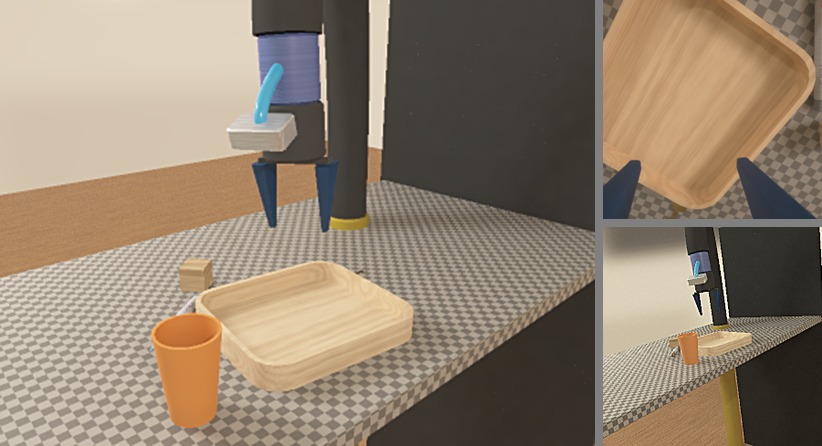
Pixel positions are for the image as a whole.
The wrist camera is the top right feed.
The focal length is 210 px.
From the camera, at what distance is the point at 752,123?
10.40 inches

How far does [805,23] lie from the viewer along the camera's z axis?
236mm

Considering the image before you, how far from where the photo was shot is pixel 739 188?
29.6 centimetres

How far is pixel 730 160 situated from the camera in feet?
0.913

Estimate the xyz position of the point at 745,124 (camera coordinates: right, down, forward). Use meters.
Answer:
(0.040, 0.019, 0.264)

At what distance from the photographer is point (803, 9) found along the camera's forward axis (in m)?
0.231

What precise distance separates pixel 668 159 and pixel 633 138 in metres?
0.054

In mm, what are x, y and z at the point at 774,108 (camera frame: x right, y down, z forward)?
(74, -1, 260)

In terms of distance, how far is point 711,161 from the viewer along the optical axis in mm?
277

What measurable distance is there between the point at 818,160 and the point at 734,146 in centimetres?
11.3

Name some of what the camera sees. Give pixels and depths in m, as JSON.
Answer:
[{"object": "key", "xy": [677, 210], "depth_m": 0.298}, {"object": "coin", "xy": [651, 193], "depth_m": 0.288}, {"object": "tray", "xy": [688, 94], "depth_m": 0.247}, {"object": "marker", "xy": [821, 53], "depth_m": 0.235}]

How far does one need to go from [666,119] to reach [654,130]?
2.3cm

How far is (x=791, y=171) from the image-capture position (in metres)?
0.292

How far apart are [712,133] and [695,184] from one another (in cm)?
8.1

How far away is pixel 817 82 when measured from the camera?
24.6cm
